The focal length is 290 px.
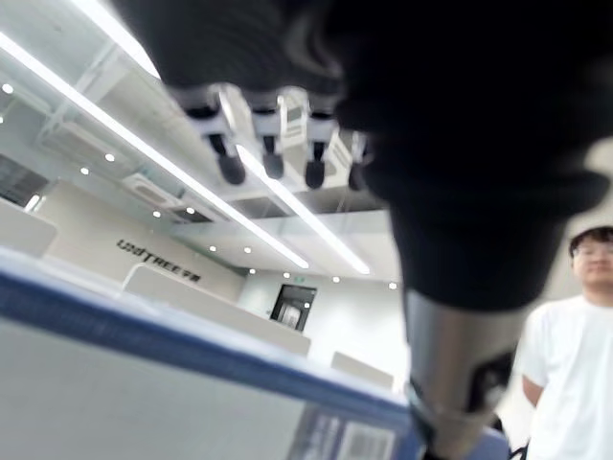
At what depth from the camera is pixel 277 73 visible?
6.1 cm

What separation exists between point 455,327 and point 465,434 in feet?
0.099

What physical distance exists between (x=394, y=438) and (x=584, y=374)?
1.086 m

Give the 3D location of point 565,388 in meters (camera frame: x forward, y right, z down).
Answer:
(0.829, 0.732, 0.442)

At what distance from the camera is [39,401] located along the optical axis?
4.7 cm

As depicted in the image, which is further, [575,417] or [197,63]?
[575,417]

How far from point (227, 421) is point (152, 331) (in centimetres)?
2.6

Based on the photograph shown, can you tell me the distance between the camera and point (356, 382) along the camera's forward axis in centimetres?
8.2

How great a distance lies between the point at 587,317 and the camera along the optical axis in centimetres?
83.8

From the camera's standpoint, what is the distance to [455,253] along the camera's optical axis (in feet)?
0.154

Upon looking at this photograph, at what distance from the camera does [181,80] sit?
0.068 meters

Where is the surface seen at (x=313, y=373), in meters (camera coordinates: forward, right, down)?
(0.072, 0.000, 0.034)

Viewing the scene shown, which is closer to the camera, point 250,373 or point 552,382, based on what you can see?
point 250,373

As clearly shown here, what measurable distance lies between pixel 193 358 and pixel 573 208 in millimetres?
71

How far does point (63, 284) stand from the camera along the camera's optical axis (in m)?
0.049

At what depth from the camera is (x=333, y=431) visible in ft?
0.247

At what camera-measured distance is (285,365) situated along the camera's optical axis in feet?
0.222

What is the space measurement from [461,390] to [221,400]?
48 millimetres

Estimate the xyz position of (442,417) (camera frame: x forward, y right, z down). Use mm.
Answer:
(59, 26, 37)

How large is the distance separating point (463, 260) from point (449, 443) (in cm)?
4.6
